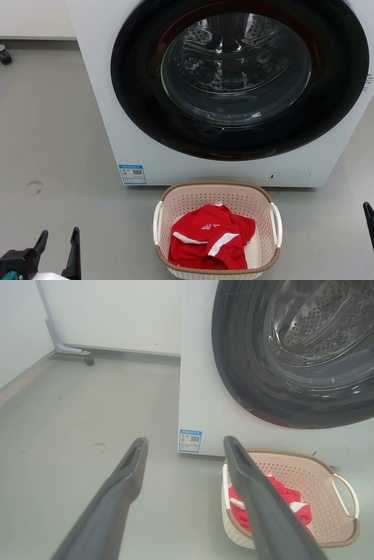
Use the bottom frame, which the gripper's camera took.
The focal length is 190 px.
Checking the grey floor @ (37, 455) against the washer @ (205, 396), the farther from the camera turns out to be the grey floor.
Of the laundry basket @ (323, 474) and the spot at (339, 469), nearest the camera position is the laundry basket @ (323, 474).
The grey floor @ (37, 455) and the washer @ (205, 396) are 615 millimetres apart.
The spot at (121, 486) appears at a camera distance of 73 millimetres.
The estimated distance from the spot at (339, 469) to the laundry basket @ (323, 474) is 264 millimetres.
